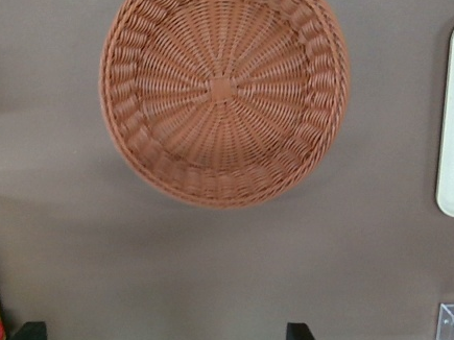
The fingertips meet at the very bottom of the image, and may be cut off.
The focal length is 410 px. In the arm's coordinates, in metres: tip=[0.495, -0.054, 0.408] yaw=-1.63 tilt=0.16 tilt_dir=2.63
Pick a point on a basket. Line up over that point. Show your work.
Basket: at (224, 79)
Spot straight below the gripper: (210, 146)
Offset right in the picture ≈ 0.018 m
Offset up in the picture ≈ 0.085 m
Picture right, in the arm's axes = (cos(yaw), sin(yaw)) = (cos(-1.63), sin(-1.63)) = (-0.059, -0.998)
Picture up, in the arm's axes = (-sin(yaw), cos(yaw)) = (0.998, -0.059)
Move = offset right × picture right + offset up × picture up = 0.018 × (-0.059, -0.998) + 0.085 × (0.998, -0.059) = (0.084, -0.023) m
Goal = tip + move = (0.495, -0.054) + (0.084, -0.023) = (0.579, -0.077) m
Distance to move = √(0.084² + (-0.023)²) = 0.087 m
Lined up before moving (within 0.02 m)? 0.087 ≥ 0.02, so no
